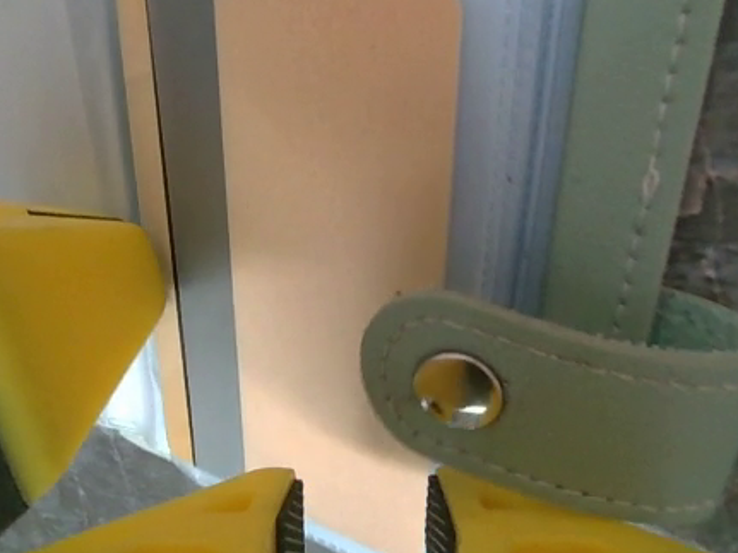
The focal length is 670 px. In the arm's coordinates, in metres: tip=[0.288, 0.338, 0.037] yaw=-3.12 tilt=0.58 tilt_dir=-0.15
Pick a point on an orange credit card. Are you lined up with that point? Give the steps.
Orange credit card: pixel (322, 216)
Where the gripper would land: (394, 464)
Offset right in the picture ~ -0.011 m
Offset up in the picture ~ 0.037 m
Picture right, in the arm's axes = (cos(yaw), sin(yaw)) = (cos(-3.12), sin(-3.12)) = (-1.000, -0.022)
Picture up, in the arm's axes = (-sin(yaw), cos(yaw)) = (0.022, -1.000)
Move = offset right * picture right + offset up * picture up = -0.011 * (-1.000, -0.022) + 0.037 * (0.022, -1.000) = (0.012, -0.037) m
New position = tip + move = (0.288, 0.338) + (0.012, -0.037) = (0.300, 0.301) m
Distance to move = sqrt(0.012**2 + (-0.037)**2) = 0.039 m
Lined up (within 0.02 m)? 0.039 >= 0.02, so no
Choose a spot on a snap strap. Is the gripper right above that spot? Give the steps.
Snap strap: pixel (579, 389)
Where the gripper would land: (394, 464)
Offset right in the picture ~ 0.028 m
Offset up in the picture ~ 0.027 m
Picture right, in the arm's axes = (cos(yaw), sin(yaw)) = (cos(-3.12), sin(-3.12)) = (-1.000, -0.022)
Picture up, in the arm's axes = (-sin(yaw), cos(yaw)) = (0.022, -1.000)
Move = offset right * picture right + offset up * picture up = 0.028 * (-1.000, -0.022) + 0.027 * (0.022, -1.000) = (-0.027, -0.028) m
New position = tip + move = (0.288, 0.338) + (-0.027, -0.028) = (0.261, 0.310) m
Distance to move = sqrt((-0.027)**2 + (-0.028)**2) = 0.039 m
Lined up (within 0.02 m)? 0.039 >= 0.02, so no
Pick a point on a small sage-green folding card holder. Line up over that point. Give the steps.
Small sage-green folding card holder: pixel (630, 96)
Where the gripper would land: (394, 464)
Offset right in the picture ~ 0.025 m
Offset up in the picture ~ 0.054 m
Picture right, in the arm's axes = (cos(yaw), sin(yaw)) = (cos(-3.12), sin(-3.12)) = (-1.000, -0.022)
Picture up, in the arm's axes = (-sin(yaw), cos(yaw)) = (0.022, -1.000)
Move = offset right * picture right + offset up * picture up = 0.025 * (-1.000, -0.022) + 0.054 * (0.022, -1.000) = (-0.024, -0.055) m
New position = tip + move = (0.288, 0.338) + (-0.024, -0.055) = (0.264, 0.283) m
Distance to move = sqrt((-0.024)**2 + (-0.055)**2) = 0.060 m
Already lined up (within 0.02 m)? 0.060 >= 0.02, so no
